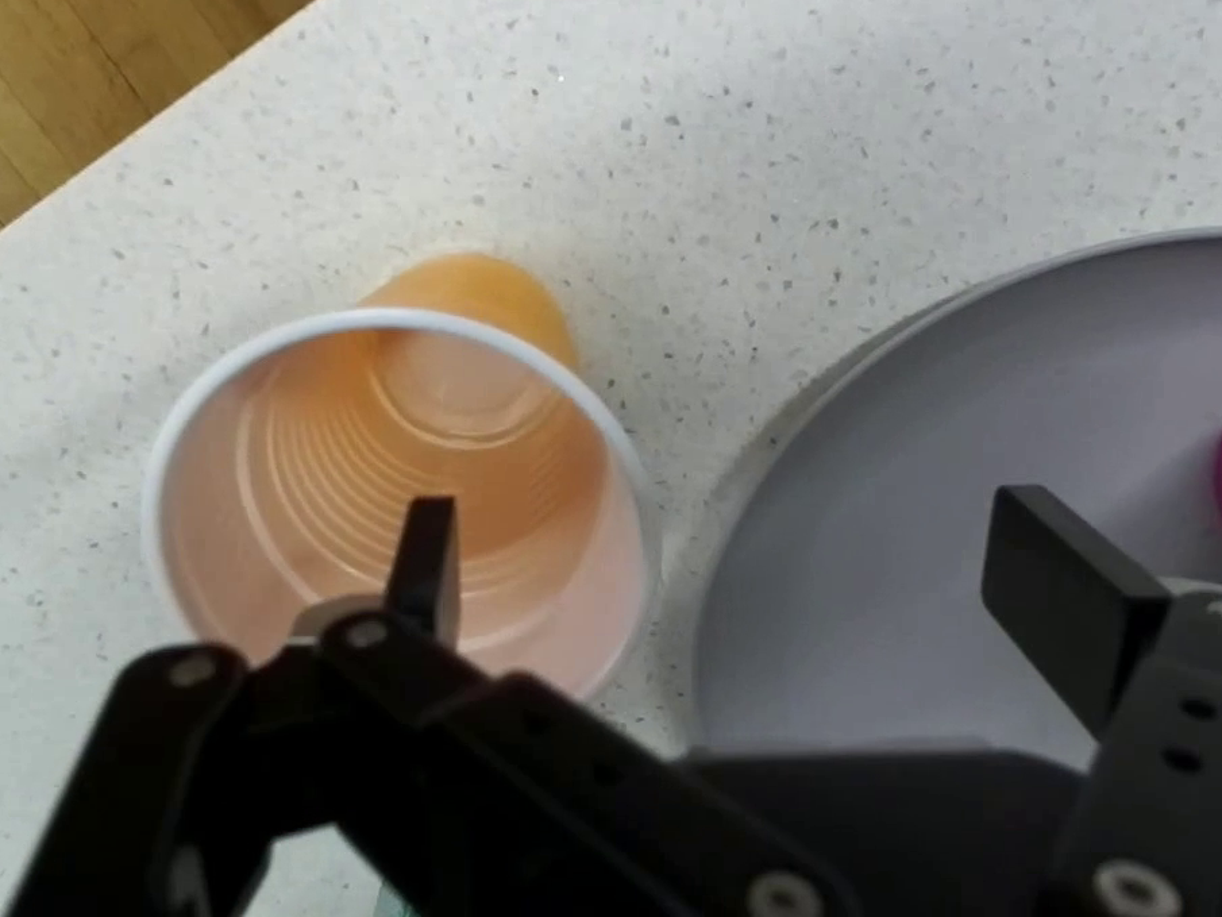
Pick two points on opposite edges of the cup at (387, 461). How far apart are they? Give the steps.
Physical size ≈ 8.3 cm
Edge pixels: (156, 439), (646, 486)
Size in pixels = √((646 − 156)² + (486 − 439)²) = 492 px
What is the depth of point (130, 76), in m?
1.097
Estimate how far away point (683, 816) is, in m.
0.077
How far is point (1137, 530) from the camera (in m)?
0.293
